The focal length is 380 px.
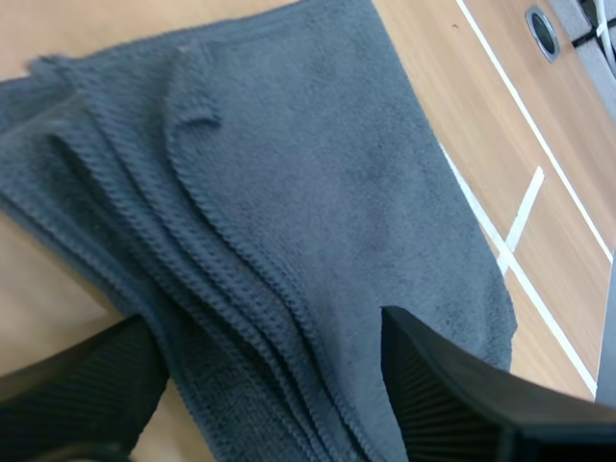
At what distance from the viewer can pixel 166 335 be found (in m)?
0.11

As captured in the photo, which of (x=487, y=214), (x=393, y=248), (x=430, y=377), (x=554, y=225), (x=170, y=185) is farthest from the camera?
(x=554, y=225)

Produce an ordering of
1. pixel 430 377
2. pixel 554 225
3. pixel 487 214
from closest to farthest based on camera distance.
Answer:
pixel 430 377, pixel 487 214, pixel 554 225

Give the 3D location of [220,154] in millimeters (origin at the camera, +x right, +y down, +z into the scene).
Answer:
(-31, -25, 123)

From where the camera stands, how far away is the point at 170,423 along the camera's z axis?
0.378 ft

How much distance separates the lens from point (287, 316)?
0.12 metres

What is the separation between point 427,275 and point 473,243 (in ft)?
0.14

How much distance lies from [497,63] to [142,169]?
1.164ft

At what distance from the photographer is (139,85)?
0.11 meters

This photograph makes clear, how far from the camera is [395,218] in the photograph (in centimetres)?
17.1

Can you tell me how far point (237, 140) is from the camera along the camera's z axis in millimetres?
128

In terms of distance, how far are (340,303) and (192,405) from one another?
0.199ft

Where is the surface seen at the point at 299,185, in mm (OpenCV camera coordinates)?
(-5, -17, 142)

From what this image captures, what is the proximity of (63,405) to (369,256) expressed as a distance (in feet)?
0.38

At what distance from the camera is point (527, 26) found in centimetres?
42.6

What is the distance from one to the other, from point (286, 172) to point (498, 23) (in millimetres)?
355

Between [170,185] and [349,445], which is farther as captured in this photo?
[349,445]

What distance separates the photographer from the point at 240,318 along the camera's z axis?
106 mm

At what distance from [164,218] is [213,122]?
0.04 m

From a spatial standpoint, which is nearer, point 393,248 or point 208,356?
point 208,356

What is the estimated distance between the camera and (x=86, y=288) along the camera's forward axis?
0.368 ft

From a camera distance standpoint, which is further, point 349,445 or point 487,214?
point 487,214

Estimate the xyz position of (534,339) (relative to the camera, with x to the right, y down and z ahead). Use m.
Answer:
(0.156, 0.078, 0.262)
